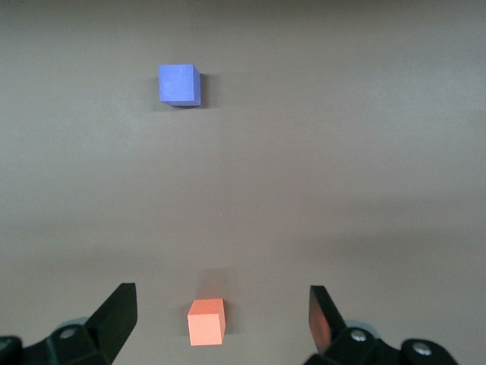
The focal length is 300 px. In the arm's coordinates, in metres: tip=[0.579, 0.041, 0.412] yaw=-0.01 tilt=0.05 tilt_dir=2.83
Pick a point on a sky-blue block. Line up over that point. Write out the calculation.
Sky-blue block: pixel (179, 80)
Going straight down, the gripper lands at: (248, 192)
Gap right in the image ≈ -0.112 m
Gap up in the image ≈ 0.202 m
Image right, in the arm's axes = (cos(yaw), sin(yaw)) = (cos(-0.01), sin(-0.01)) = (1.000, -0.010)
Image up, in the arm's axes = (-sin(yaw), cos(yaw)) = (0.010, 1.000)
Move = gap right · image right + gap up · image up = -0.112 · (1.000, -0.010) + 0.202 · (0.010, 1.000) = (-0.110, 0.203) m
Goal = tip + move = (0.579, 0.041) + (-0.110, 0.203) = (0.469, 0.244) m
Distance to move = √((-0.110)² + 0.203²) = 0.231 m
Lined up before the move (within 0.02 m)? 0.231 ≥ 0.02, so no
